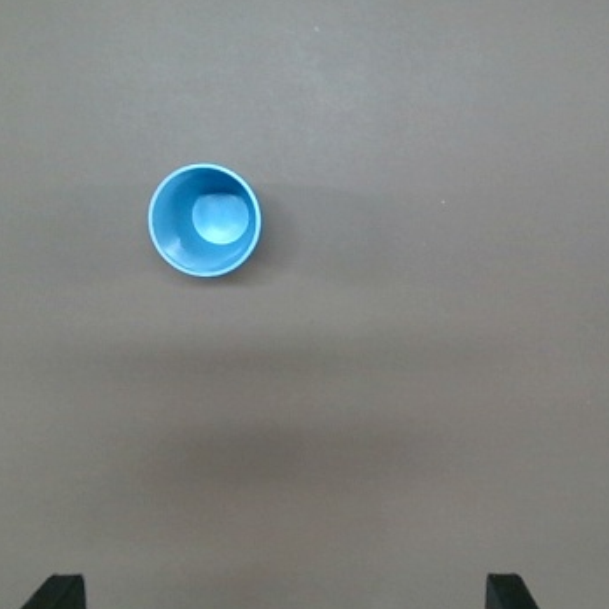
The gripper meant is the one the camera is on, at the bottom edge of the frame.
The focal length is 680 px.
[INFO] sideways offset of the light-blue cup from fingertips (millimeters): left: 94
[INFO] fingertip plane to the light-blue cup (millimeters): 419
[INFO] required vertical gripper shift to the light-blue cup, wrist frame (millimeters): up: 121
